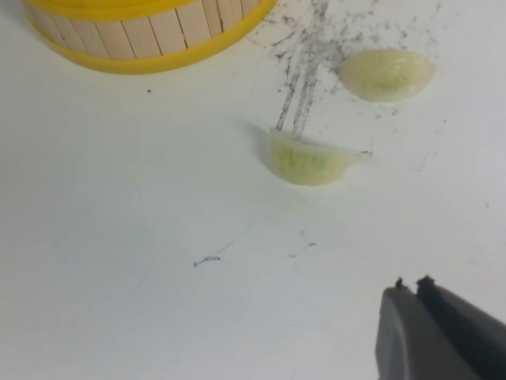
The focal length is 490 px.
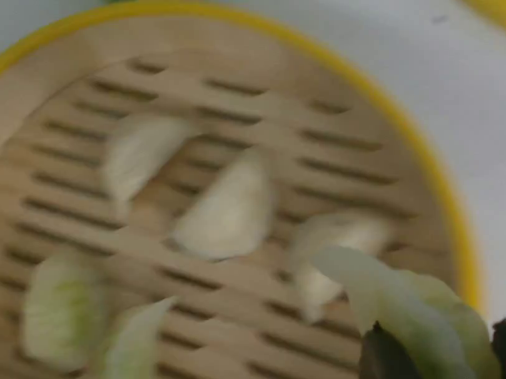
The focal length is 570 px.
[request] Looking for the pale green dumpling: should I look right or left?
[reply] left
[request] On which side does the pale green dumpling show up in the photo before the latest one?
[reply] right
